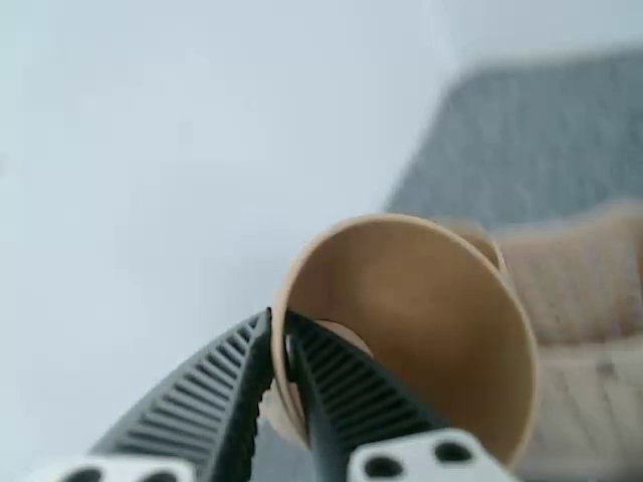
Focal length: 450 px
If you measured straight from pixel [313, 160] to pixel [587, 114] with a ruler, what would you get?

302 mm

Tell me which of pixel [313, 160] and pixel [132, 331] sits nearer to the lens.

Pixel [132, 331]

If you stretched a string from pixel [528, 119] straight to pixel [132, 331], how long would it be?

491 mm

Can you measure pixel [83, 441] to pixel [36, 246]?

170 mm

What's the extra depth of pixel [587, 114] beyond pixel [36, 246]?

149 mm

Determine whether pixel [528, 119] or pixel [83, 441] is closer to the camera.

Pixel [83, 441]

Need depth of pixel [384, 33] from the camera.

558 mm

